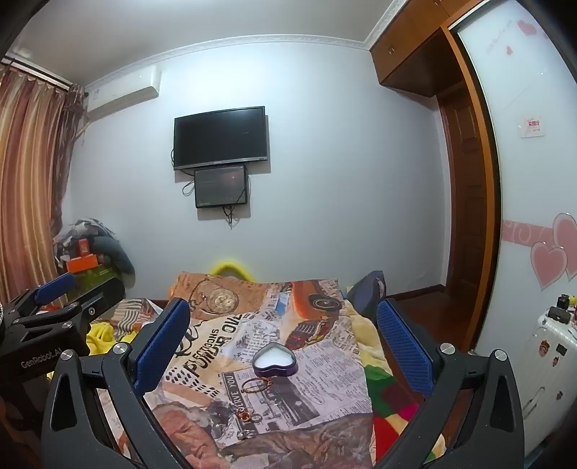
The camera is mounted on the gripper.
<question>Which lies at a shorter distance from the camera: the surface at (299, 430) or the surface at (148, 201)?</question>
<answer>The surface at (299, 430).</answer>
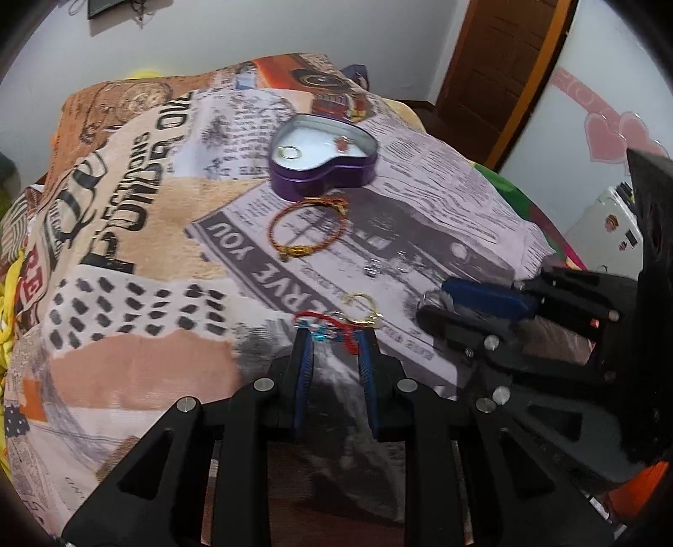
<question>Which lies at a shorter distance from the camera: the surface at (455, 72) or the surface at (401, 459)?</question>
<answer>The surface at (401, 459).</answer>
